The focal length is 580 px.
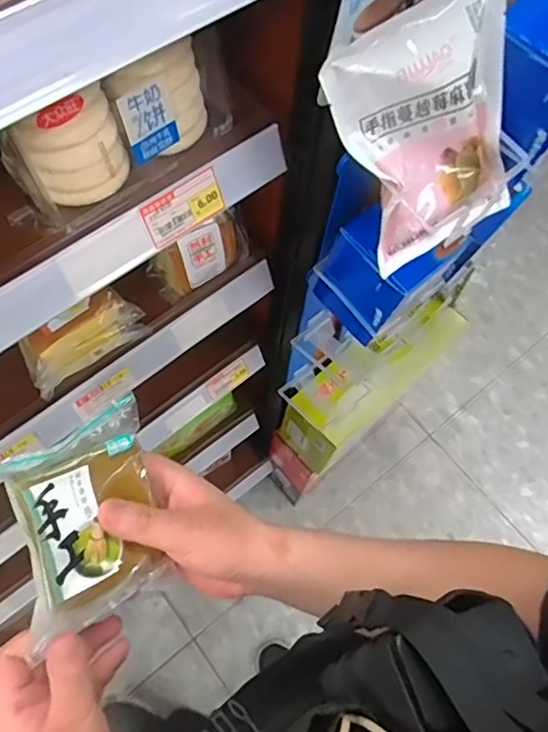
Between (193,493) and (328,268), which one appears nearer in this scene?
(193,493)

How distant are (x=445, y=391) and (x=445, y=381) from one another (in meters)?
0.030

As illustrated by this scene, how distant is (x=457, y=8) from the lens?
0.361 metres

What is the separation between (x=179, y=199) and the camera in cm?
44.6

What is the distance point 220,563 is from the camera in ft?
1.338

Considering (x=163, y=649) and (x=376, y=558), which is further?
(x=163, y=649)

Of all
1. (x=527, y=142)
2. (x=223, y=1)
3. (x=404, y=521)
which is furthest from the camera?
(x=404, y=521)

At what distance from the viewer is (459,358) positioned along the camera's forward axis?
69.57 inches

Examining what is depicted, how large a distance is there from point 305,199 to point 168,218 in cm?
15.0

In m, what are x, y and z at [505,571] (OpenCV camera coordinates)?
(0.172, 0.152, 0.435)

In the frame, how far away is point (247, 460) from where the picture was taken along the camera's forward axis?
4.625 ft

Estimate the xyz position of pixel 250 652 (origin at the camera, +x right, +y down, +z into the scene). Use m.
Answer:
(-0.057, 0.675, 1.373)

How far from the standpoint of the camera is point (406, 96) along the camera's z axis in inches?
14.63

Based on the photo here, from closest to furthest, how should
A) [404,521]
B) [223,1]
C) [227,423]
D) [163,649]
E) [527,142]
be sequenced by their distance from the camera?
[223,1], [527,142], [227,423], [163,649], [404,521]

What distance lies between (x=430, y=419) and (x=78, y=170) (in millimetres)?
1439

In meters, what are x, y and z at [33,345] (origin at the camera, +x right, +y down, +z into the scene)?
(-0.214, -0.018, 0.508)

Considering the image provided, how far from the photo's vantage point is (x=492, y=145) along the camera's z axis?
1.408 ft

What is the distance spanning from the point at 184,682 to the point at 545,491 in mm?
1075

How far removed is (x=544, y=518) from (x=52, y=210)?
157.0cm

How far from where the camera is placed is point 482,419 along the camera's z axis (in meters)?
1.686

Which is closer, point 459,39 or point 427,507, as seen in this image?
point 459,39

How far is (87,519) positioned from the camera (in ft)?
1.266

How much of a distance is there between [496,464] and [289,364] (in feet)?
3.335
